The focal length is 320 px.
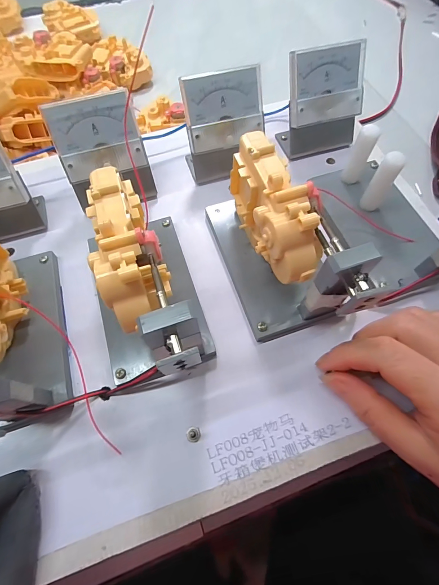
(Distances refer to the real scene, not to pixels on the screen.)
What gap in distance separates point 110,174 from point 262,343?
14.9 cm

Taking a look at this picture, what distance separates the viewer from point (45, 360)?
0.711 feet

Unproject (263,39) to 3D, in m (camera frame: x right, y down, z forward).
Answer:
(0.072, -0.412, 0.499)

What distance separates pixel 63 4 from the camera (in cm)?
48.3

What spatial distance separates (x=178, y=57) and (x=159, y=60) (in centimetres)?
3.0

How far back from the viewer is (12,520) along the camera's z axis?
17.0 centimetres

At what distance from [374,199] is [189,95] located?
0.547ft

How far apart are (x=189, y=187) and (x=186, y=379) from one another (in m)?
0.168

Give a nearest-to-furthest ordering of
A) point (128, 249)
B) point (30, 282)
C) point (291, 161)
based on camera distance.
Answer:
point (128, 249) < point (30, 282) < point (291, 161)

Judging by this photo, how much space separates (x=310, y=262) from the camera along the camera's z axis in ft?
0.610

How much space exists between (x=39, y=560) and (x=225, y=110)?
319mm

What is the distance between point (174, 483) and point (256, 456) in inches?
2.01

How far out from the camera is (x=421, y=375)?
0.548ft

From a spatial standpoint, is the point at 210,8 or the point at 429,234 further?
the point at 210,8

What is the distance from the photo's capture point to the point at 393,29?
508mm

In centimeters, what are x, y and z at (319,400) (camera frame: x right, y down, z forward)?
(6.5, 7.0, 21.1)

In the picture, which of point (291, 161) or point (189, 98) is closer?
point (189, 98)

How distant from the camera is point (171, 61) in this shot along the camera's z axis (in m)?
0.470

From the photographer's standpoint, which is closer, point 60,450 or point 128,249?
point 128,249

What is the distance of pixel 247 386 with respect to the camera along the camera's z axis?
0.215 metres

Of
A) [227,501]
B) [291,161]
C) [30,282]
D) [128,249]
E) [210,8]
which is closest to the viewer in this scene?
[128,249]

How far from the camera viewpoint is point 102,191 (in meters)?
0.182

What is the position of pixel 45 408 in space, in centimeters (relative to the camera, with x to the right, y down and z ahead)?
(-10.3, 6.9, 19.2)
